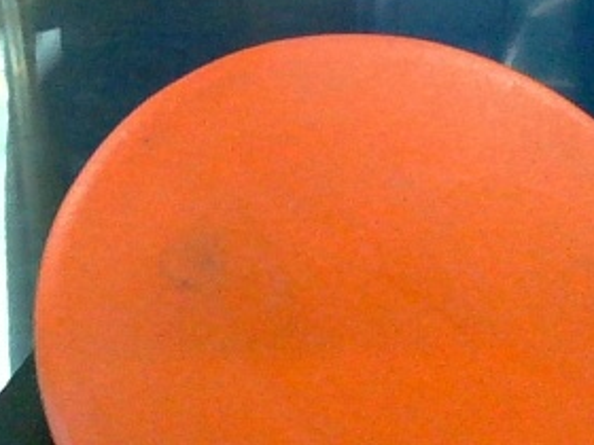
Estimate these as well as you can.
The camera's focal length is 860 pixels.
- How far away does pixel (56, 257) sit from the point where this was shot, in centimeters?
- Depth: 6.4 cm.
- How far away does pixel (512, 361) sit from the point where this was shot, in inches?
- The camera is 2.5 in from pixel (512, 361).
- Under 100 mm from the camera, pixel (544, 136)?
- Yes.
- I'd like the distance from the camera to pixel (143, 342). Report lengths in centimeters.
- Approximately 6.3 cm.
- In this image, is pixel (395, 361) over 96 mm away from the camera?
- No.
